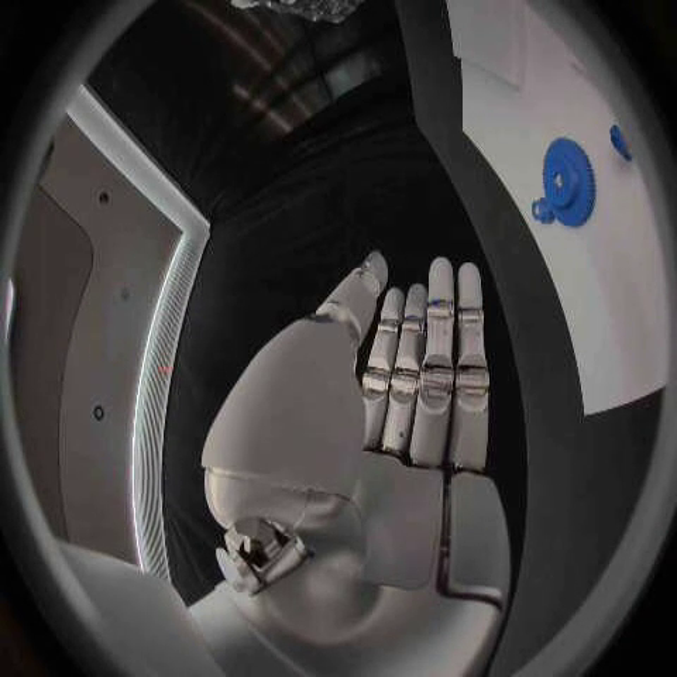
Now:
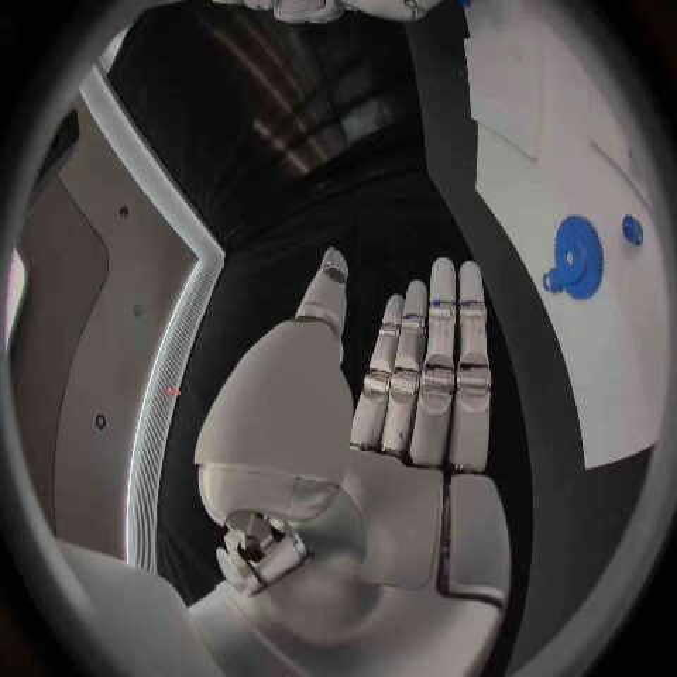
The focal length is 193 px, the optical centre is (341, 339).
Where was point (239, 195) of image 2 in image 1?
[221, 161]
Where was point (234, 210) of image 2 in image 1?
[217, 178]
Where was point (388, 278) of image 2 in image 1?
[378, 233]
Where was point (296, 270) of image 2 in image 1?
[283, 230]
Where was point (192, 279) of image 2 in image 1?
[178, 254]
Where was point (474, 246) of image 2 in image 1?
[463, 191]
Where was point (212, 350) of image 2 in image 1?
[203, 322]
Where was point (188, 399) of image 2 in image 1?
[182, 376]
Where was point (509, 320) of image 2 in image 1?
[500, 262]
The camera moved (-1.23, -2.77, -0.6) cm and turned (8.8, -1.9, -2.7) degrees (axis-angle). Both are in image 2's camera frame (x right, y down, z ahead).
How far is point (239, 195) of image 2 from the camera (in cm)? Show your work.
Same point in image 1: (221, 161)
Lens distortion: too large to triangulate
Depth by eye ≈ 124.0 cm
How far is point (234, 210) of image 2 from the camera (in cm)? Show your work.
Same point in image 1: (217, 178)
Lens distortion: too large to triangulate
Depth by eye ≈ 136.5 cm
